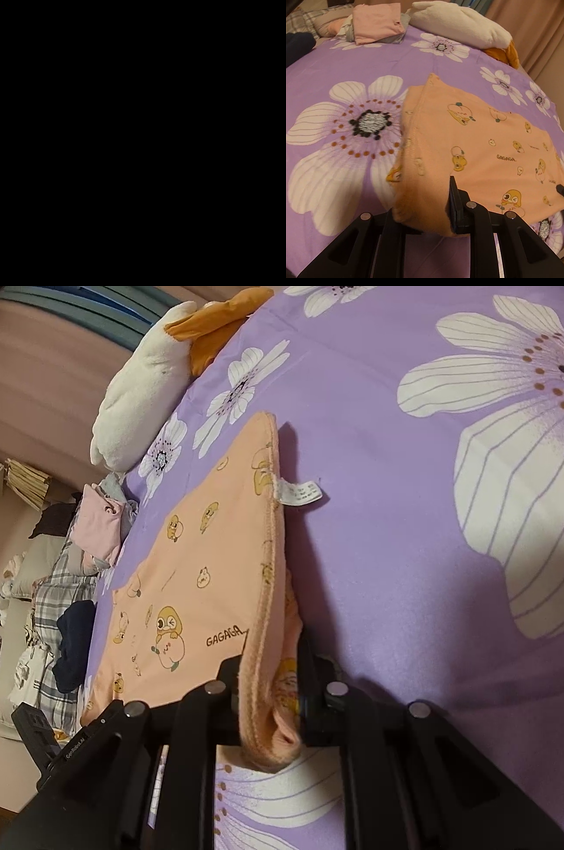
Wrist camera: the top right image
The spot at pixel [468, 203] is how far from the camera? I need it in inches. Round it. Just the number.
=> 3
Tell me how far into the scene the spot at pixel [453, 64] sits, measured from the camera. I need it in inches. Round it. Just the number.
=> 15
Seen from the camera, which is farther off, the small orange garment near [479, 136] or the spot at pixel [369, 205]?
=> small orange garment near [479, 136]
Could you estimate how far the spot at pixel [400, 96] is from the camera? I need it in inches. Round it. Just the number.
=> 8
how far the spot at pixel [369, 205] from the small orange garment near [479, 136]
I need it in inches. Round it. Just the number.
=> 6
